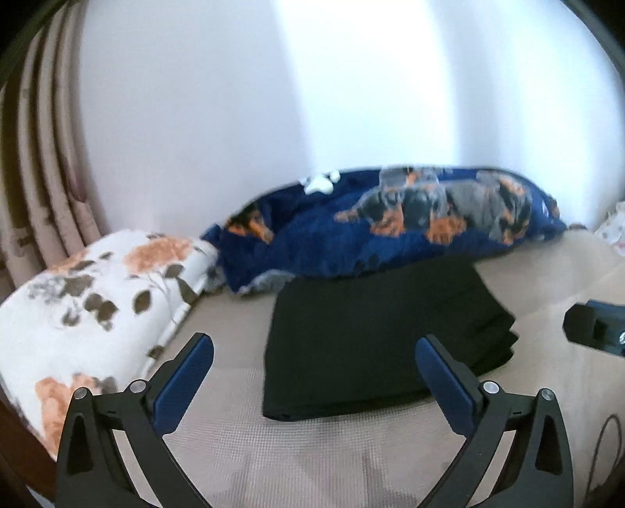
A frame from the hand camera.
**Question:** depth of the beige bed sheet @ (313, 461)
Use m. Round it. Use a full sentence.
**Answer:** The estimated depth of the beige bed sheet @ (313, 461) from the camera is 0.17 m.

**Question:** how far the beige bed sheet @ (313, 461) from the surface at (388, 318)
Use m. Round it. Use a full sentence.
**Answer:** In the real scene, the beige bed sheet @ (313, 461) and the surface at (388, 318) are separated by 0.21 m, point to point.

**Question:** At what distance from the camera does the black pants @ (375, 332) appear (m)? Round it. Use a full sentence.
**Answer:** From the lens, the black pants @ (375, 332) are about 0.30 m away.

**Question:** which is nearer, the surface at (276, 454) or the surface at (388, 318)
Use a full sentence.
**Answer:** Looking at the surface at (276, 454) and the surface at (388, 318), the camera sits closer to the surface at (276, 454).

